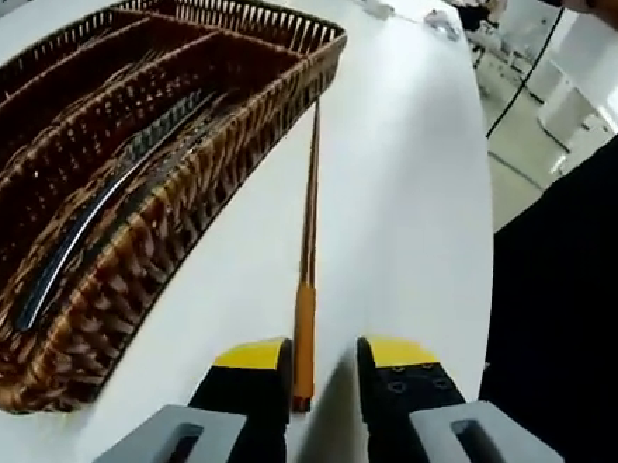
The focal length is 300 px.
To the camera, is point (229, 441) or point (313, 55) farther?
point (313, 55)

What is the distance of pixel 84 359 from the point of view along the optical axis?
0.265 feet

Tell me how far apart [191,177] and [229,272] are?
5.5 cm

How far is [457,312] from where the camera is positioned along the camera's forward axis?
0.161m

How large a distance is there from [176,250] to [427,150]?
0.218 metres

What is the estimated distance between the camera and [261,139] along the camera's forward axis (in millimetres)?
169

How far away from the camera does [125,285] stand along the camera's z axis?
0.096m

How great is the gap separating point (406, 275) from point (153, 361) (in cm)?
14.4

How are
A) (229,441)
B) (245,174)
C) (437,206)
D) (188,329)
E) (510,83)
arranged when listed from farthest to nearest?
(510,83)
(437,206)
(245,174)
(188,329)
(229,441)

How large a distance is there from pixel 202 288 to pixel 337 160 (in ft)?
0.415

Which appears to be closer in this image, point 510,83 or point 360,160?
point 360,160

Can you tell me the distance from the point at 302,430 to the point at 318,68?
233 mm

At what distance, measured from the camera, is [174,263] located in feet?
0.430

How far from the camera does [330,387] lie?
0.125 meters

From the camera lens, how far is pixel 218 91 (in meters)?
0.208

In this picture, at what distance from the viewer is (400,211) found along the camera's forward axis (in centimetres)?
19.3

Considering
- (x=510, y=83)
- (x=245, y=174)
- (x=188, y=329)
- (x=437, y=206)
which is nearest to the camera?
(x=188, y=329)

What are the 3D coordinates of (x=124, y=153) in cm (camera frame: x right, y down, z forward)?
(-11.8, -4.8, 15.7)

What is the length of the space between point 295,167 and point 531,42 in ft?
14.930

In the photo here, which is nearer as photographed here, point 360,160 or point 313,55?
point 313,55

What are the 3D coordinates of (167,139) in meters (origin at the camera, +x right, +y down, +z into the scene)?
(-0.094, -0.059, 0.173)

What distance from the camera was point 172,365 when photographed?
11.7 centimetres

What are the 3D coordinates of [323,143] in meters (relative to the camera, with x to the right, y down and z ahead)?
(0.011, -0.065, 0.212)
